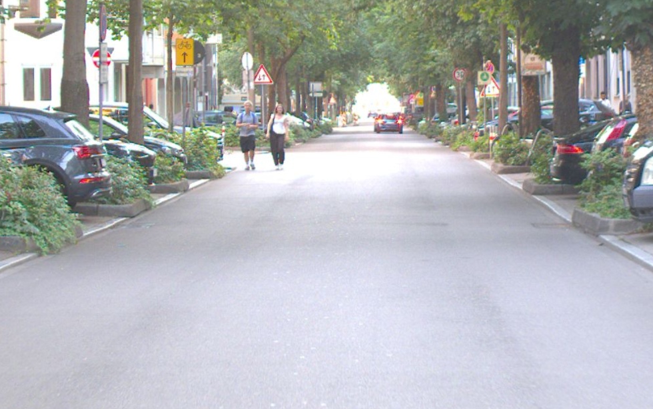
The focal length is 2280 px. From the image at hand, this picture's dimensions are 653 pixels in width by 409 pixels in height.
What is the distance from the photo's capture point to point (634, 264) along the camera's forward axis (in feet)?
78.8

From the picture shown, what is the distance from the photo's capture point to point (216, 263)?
24.1 m

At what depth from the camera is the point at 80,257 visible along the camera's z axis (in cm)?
2546

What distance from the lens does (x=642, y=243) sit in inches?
1053

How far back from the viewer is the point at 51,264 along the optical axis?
2439 cm

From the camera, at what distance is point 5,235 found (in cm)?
2544

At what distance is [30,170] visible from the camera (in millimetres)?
28379

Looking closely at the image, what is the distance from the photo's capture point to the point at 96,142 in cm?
3278

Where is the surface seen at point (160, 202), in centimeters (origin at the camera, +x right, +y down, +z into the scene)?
(-269, -3, 3685)

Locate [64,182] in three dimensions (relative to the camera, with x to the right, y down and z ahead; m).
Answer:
(-3.13, -0.26, 27.19)

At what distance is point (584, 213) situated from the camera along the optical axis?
1369 inches

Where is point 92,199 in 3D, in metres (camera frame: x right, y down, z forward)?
(-3.34, -0.06, 32.65)
